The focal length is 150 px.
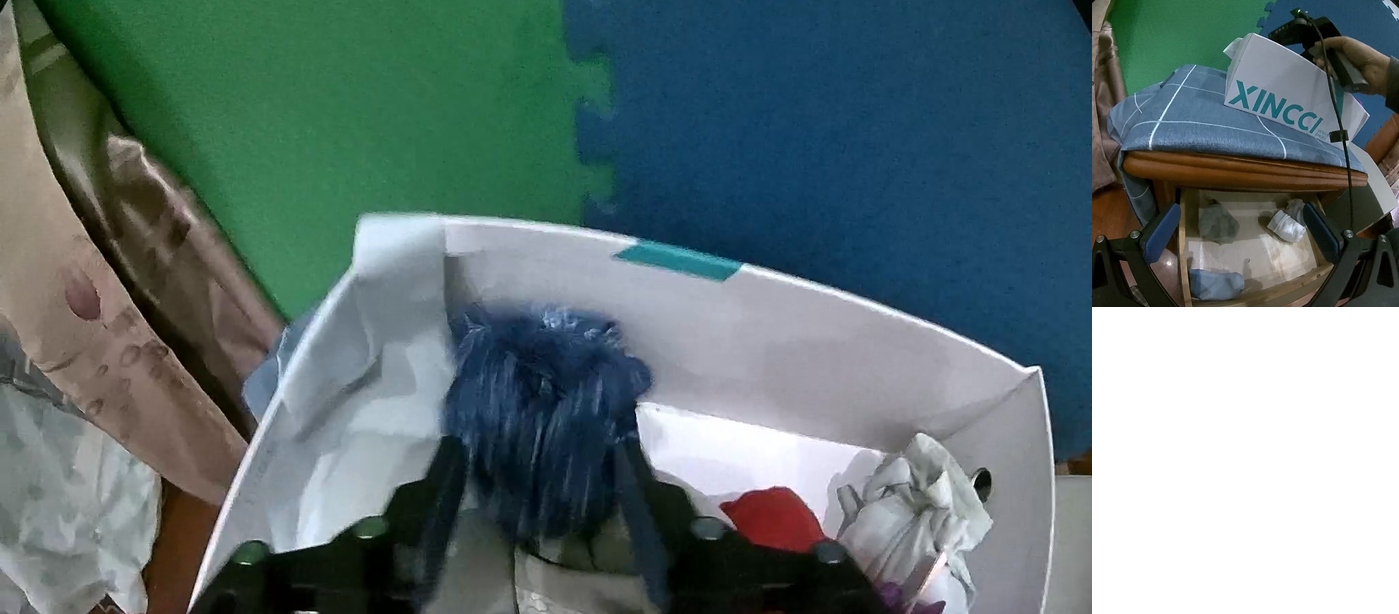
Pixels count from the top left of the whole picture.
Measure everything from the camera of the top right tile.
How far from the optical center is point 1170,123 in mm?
119

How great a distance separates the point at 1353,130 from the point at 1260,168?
0.258 meters

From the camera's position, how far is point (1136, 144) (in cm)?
9.2

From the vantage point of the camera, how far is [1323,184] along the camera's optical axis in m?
0.182

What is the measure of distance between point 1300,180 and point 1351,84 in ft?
0.458

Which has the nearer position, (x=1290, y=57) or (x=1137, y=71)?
(x=1290, y=57)

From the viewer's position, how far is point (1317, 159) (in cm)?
17.3

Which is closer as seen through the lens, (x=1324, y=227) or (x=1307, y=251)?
(x=1324, y=227)

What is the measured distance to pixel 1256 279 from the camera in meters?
0.220

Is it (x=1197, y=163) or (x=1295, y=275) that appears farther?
(x=1295, y=275)

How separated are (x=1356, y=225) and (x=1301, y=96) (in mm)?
443

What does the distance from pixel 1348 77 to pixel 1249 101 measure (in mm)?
145

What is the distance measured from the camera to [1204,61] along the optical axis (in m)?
0.420

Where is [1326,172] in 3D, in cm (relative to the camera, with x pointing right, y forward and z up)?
(11.5, 18.2, -2.6)

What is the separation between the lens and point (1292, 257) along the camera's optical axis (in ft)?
0.927

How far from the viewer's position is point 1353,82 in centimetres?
12.6

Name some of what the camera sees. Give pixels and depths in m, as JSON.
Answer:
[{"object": "drawer", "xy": [1255, 245], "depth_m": 0.280}]

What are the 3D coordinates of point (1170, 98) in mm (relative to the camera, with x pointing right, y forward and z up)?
(-98, 162, 73)
